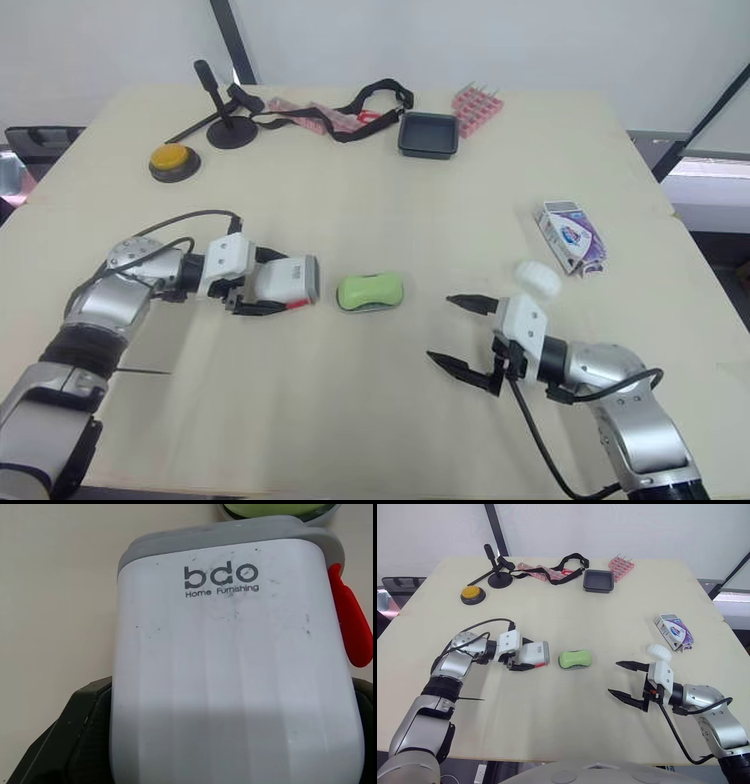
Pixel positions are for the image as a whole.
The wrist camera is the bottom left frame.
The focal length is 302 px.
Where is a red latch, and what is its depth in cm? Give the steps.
Position in the image: (352, 623)
Opposite edges: (336, 563), (366, 666)
Apparent size = √((366 - 336)² + (666 - 563)²) = 107 px
True size ≈ 3.3 cm
Distance from the camera = focal length · true size / apparent size = 302 · 3.3 / 107 = 9.3 cm
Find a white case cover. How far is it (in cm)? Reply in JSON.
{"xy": [233, 675], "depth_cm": 6.7}
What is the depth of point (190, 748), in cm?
6.4
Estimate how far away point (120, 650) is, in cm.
7.8
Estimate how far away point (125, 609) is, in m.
0.082
